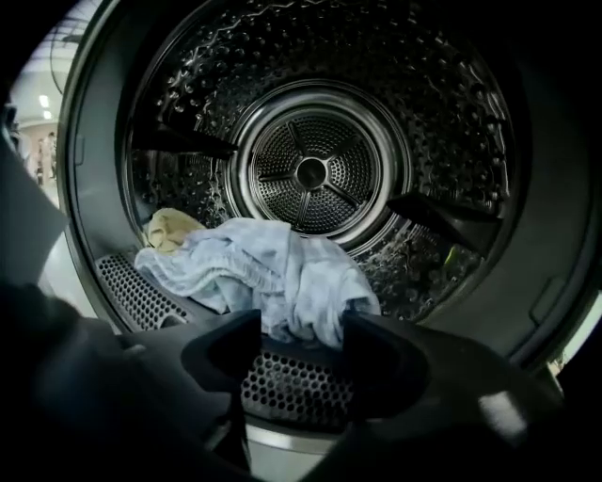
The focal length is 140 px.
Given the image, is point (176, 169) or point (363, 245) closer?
point (176, 169)

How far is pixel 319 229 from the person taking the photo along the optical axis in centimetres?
45.2

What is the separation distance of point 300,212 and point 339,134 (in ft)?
0.881

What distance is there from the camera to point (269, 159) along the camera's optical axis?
0.405 m

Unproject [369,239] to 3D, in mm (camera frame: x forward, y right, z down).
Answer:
(401, 204, -9)

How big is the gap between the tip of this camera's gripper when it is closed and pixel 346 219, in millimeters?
371

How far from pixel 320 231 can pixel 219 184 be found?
1.159ft

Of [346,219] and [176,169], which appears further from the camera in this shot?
[346,219]

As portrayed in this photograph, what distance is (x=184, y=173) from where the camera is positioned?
28.4 centimetres

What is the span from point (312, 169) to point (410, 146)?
0.294 metres

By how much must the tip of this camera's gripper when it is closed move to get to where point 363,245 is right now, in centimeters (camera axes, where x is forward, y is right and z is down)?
(30.0, 19.5, -4.5)

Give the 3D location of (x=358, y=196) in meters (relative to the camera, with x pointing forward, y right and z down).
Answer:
(0.397, 0.173, -0.139)

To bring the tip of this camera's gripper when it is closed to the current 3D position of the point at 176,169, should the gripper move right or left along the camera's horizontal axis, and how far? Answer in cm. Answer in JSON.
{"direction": "left", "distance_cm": 30.1}

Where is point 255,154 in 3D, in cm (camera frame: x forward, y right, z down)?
(39.9, -14.6, -28.0)

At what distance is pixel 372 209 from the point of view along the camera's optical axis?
39.2 centimetres

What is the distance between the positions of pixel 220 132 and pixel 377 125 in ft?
1.520

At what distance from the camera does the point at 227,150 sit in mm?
341

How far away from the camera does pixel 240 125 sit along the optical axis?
34.5 cm

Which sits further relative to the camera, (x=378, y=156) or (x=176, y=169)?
(x=378, y=156)

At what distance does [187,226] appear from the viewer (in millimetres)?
211

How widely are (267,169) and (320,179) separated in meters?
0.170

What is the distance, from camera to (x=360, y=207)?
15.87 inches

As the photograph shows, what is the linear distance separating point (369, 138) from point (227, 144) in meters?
0.417

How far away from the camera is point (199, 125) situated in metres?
0.258
